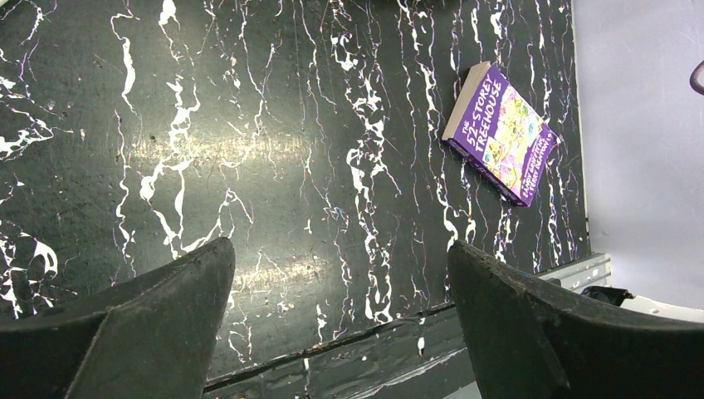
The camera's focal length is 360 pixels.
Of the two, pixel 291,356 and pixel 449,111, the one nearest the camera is pixel 291,356.
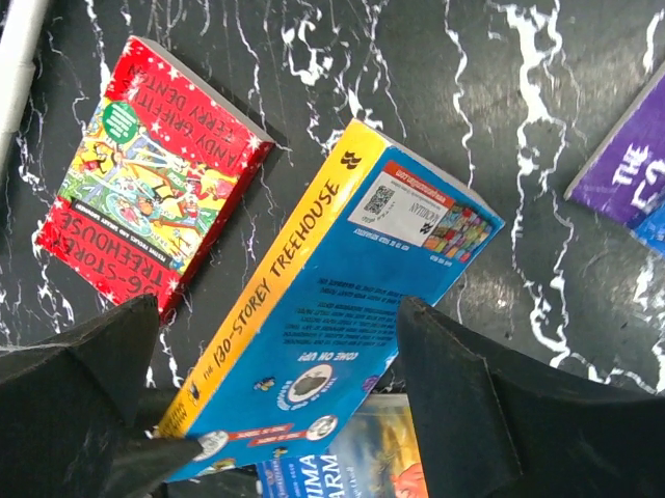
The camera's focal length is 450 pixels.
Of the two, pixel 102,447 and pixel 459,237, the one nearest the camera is pixel 102,447.
